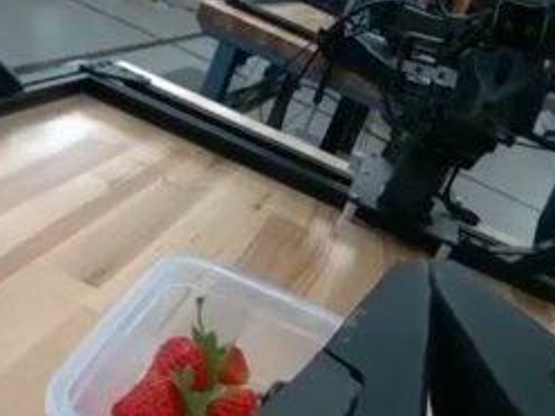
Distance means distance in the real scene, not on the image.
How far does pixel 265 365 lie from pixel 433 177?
0.34 meters

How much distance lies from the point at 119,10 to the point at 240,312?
15.440ft

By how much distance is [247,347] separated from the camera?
0.46 meters

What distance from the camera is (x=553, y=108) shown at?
0.59 metres

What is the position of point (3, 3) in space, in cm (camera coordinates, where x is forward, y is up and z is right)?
(414.0, 113.0, -148.5)

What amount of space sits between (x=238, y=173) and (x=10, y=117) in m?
0.22

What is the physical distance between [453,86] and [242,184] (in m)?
0.23

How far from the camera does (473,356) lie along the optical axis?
0.08 metres

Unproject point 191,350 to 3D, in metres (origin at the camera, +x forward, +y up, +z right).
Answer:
(0.396, -0.075, -0.044)

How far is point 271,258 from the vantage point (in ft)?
1.97

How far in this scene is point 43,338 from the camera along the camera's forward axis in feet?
1.35

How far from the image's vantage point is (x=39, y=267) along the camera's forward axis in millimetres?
473

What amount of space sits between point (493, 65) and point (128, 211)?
0.32 meters

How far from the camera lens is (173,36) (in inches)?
178.26

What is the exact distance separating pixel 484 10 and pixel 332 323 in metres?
0.33

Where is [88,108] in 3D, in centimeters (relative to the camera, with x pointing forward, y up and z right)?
(75.6, 10.1, -18.7)

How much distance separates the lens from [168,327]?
44.6 cm

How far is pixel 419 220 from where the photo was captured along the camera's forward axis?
0.75 metres
